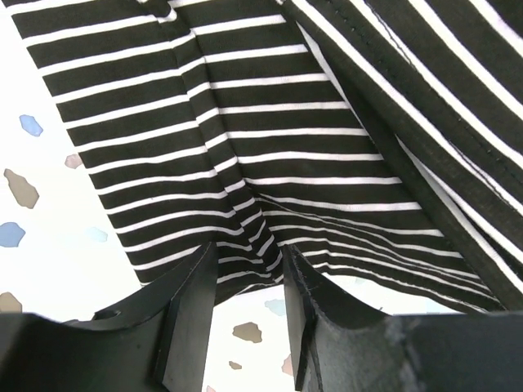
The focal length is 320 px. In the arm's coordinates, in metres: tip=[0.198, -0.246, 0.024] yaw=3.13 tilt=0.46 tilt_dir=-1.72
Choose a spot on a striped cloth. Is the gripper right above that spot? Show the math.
Striped cloth: at (344, 130)
Spot straight below the gripper: (249, 251)
Error right in the image ≈ 0.034 m
Error up in the image ≈ 0.059 m
Image right, in the arm's axes = (cos(yaw), sin(yaw)) = (cos(3.13), sin(3.13)) = (-1.000, 0.012)
Image up, in the arm's axes = (-sin(yaw), cos(yaw)) = (-0.012, -1.000)
Move = error right · image right + error up · image up = 0.034 · (-1.000, 0.012) + 0.059 · (-0.012, -1.000) = (-0.035, -0.059) m
Target = tip + move = (0.198, -0.246) + (-0.035, -0.059) = (0.163, -0.305) m
Distance to move = √((-0.035)² + (-0.059)²) = 0.069 m
Lined up (within 0.02 m)? 0.069 ≥ 0.02, so no
